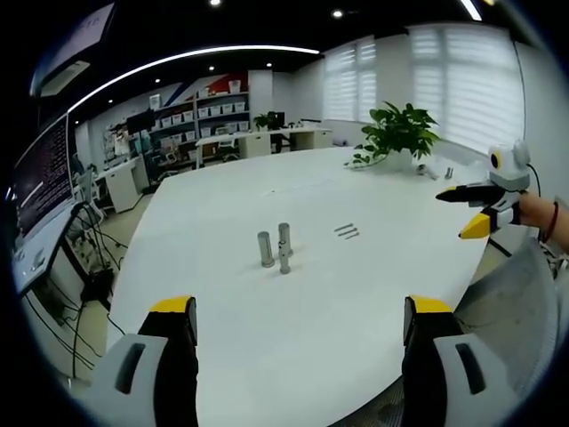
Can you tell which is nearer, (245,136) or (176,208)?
(176,208)

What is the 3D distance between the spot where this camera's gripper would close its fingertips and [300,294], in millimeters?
172

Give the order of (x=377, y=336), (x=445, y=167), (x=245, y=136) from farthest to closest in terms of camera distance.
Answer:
1. (x=245, y=136)
2. (x=445, y=167)
3. (x=377, y=336)

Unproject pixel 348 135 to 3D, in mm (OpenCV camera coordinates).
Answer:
(1030, -1615, 3385)

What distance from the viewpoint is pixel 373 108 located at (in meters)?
2.609

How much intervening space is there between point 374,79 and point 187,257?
11.457 ft

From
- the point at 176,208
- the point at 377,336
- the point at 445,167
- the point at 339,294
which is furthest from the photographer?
the point at 445,167

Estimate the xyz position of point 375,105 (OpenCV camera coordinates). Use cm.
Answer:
(132.0, -187.5, 255.4)

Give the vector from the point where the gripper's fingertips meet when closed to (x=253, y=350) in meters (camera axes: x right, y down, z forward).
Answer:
(-0.059, 0.113, 0.077)

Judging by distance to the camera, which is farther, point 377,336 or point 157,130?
point 157,130

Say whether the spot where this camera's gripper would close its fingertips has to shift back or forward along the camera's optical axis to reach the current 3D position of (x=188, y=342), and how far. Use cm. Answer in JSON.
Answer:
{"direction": "back", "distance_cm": 5.2}

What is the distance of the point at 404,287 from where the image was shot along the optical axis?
0.267m

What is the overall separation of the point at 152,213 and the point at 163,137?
510.3cm

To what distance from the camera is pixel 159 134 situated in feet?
12.368

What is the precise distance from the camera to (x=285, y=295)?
0.275 meters

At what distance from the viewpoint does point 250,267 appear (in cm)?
32.9

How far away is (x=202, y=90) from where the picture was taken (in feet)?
12.509

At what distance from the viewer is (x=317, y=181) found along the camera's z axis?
70.8cm

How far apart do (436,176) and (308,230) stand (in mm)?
826

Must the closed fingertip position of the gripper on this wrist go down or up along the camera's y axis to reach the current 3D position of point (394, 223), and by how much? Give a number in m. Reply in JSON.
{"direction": "up", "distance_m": 0.041}

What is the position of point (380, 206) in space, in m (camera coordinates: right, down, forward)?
(0.246, -0.030, 0.518)

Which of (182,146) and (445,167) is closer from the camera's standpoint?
(445,167)

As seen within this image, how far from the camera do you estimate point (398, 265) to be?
313mm

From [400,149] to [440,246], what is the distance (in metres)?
0.588

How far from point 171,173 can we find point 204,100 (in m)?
2.261

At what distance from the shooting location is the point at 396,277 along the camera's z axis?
28.8 centimetres

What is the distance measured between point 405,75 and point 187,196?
3.044 m
